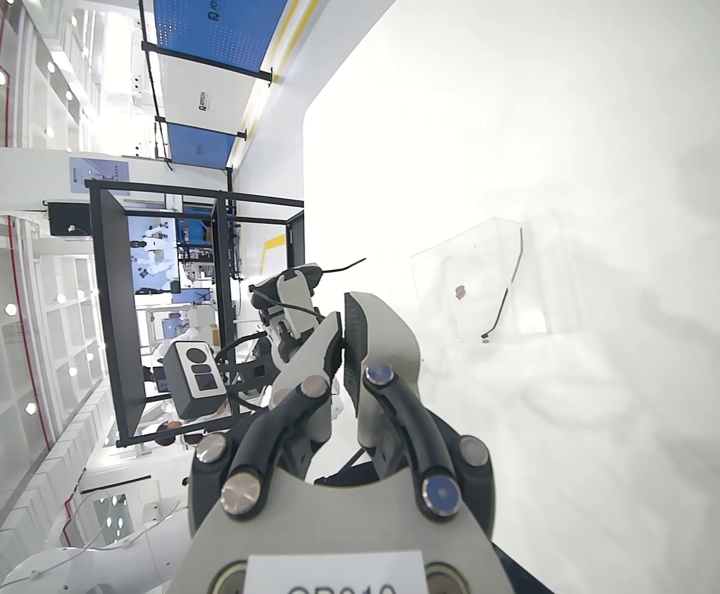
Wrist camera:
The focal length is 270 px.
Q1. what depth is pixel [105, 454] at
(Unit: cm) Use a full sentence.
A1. The distance from the camera to pixel [105, 454] is 398.6 centimetres.

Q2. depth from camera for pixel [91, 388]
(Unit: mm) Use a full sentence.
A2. Along the camera's viewing axis, pixel [91, 388] is 4364 millimetres out.

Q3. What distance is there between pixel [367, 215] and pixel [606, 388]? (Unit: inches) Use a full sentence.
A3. The estimated distance from pixel [606, 388] to pixel [367, 215] is 13.0 inches.

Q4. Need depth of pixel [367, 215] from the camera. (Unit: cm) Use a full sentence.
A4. From the lens, pixel [367, 215] is about 40.7 centimetres away.

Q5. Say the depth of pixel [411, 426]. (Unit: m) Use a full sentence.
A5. The distance between the lens and pixel [411, 426] is 0.073 metres.

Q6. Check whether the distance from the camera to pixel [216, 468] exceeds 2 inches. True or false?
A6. true

